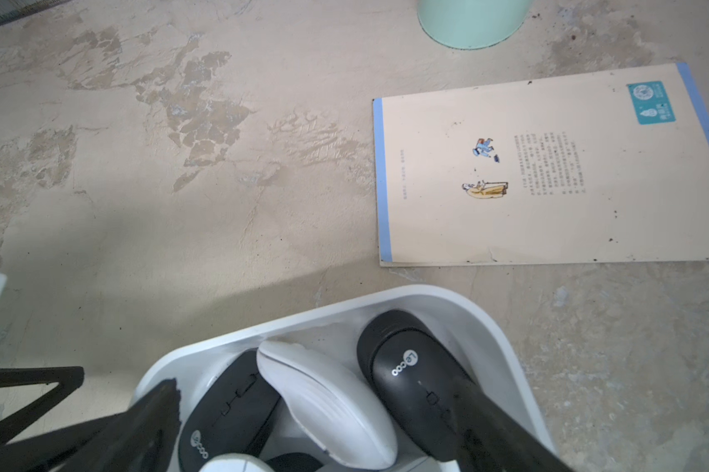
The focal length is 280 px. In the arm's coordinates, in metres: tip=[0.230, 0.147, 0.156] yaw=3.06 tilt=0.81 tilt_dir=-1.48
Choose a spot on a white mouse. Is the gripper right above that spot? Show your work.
White mouse: at (337, 411)
Going straight down, the gripper lands at: (338, 377)
Offset right in the image: about -0.001 m
Offset up in the image: about -0.015 m
Image right, in the arm's axes = (cos(yaw), sin(yaw)) = (cos(3.06), sin(3.06)) = (-0.997, 0.082)
Image up, in the arm's axes = (-sin(yaw), cos(yaw)) = (-0.082, -0.997)
Move = offset right * image right + offset up * image up = -0.001 * (-0.997, 0.082) + (-0.015) * (-0.082, -0.997) = (0.002, 0.015) m
Goal = tip + move = (0.230, 0.147) + (0.002, 0.015) = (0.232, 0.162) m
Distance to move = sqrt(0.002^2 + 0.015^2) = 0.015 m
Lined up (within 0.02 m)? 0.015 < 0.02, so yes
